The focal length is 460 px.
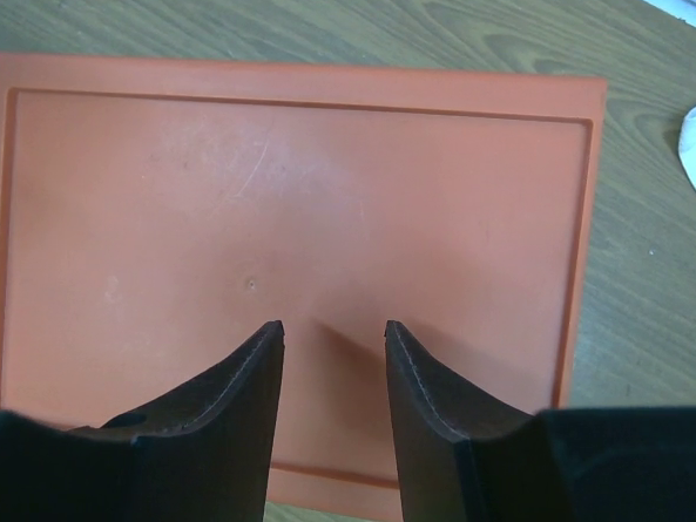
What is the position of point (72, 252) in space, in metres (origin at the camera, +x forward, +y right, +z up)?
(0.181, -0.109, 0.003)

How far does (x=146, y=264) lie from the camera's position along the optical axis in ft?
0.580

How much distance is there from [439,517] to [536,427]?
0.038 metres

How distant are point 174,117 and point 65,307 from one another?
0.286 ft

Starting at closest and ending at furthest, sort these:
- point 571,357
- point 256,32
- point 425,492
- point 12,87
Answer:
point 425,492 < point 571,357 < point 12,87 < point 256,32

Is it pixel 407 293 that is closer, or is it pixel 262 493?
pixel 262 493

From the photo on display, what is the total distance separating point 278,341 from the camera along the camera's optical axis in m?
0.134

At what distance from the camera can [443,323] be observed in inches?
6.27

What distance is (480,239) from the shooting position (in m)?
0.157

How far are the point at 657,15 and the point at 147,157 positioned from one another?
12.04 inches

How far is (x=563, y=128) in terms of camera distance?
0.499 ft

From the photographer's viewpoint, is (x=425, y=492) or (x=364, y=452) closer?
(x=425, y=492)

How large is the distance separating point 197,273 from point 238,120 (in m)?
0.059

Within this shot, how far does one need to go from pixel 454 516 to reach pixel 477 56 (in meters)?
0.296

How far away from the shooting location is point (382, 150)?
0.161 meters

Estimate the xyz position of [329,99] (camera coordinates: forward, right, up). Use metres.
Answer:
(0.162, -0.007, 0.056)

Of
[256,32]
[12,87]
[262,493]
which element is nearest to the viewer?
[262,493]

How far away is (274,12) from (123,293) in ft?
0.760

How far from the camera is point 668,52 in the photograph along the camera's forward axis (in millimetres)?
279

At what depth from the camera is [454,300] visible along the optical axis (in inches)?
6.23

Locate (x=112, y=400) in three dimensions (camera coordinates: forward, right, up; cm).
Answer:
(18.0, -9.3, -5.5)

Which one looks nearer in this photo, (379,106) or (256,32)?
(379,106)

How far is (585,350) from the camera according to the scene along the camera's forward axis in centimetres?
28.9
